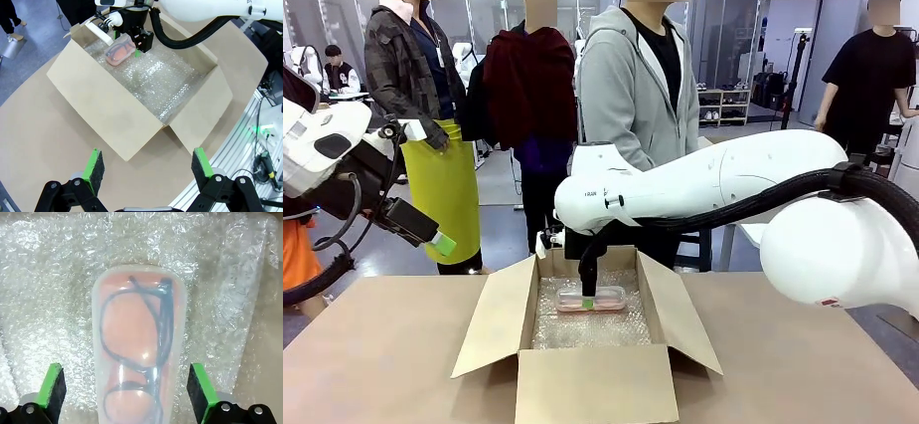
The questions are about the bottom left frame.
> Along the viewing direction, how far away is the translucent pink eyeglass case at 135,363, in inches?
6.1
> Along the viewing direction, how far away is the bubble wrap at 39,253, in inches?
5.6
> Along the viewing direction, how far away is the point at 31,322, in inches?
6.3
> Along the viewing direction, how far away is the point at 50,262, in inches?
5.7
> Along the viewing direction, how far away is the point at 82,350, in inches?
6.6
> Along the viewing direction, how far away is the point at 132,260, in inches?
5.6
